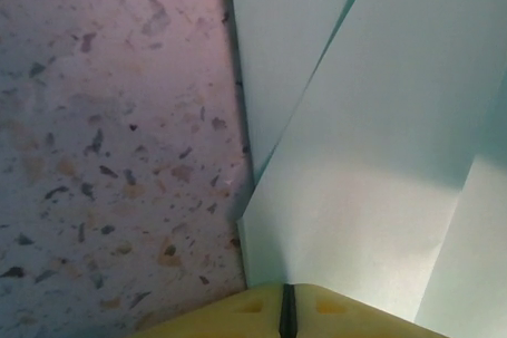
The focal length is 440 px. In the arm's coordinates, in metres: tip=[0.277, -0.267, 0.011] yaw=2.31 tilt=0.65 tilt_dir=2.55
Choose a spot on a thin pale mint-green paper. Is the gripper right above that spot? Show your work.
Thin pale mint-green paper: pixel (348, 214)
Going straight down, the gripper lands at: (283, 298)
Offset right in the picture ≈ 0.017 m
Offset up in the picture ≈ 0.017 m
Picture right, in the arm's axes = (cos(yaw), sin(yaw)) = (cos(2.31), sin(2.31)) = (-0.674, 0.739)
Picture up, in the arm's axes = (-sin(yaw), cos(yaw)) = (-0.739, -0.674)
Move = offset right × picture right + offset up × picture up = 0.017 × (-0.674, 0.739) + 0.017 × (-0.739, -0.674) = (-0.024, 0.001) m
Target = tip + move = (0.277, -0.267) + (-0.024, 0.001) = (0.253, -0.266) m
Length of the move = √((-0.024)² + 0.001²) = 0.024 m
Lined up (within 0.02 m)? 0.024 ≥ 0.02, so no
